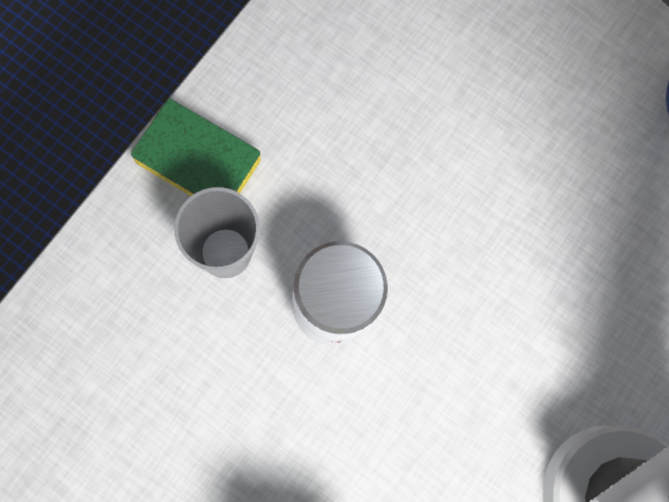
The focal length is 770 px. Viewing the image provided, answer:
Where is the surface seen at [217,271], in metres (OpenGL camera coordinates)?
(-0.094, -0.016, -0.619)

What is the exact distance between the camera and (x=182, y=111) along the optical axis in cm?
71.1

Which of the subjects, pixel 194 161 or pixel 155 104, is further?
pixel 155 104

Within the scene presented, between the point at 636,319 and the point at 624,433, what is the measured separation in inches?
4.45

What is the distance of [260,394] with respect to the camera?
2.261 feet

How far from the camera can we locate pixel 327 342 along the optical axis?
67.6 cm

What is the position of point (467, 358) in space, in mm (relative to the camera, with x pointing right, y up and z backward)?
(121, -98, -708)

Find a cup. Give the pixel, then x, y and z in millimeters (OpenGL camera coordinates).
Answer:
(217, 231), at (-108, 18, -712)

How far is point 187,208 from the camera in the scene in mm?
625

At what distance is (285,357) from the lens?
69.7 cm

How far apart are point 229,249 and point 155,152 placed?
0.367ft

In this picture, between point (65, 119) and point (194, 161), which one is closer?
point (194, 161)

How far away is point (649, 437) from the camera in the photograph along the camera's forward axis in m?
0.670

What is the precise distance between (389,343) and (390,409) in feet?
0.193

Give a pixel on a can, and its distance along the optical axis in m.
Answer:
(338, 292), 0.601 m

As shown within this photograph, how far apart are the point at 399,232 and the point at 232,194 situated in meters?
0.180

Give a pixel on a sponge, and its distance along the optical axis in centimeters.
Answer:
(194, 152), 70.4 centimeters

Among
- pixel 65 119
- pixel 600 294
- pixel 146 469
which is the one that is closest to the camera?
pixel 146 469

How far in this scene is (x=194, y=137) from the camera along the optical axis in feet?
2.320

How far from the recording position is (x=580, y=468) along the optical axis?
0.661m
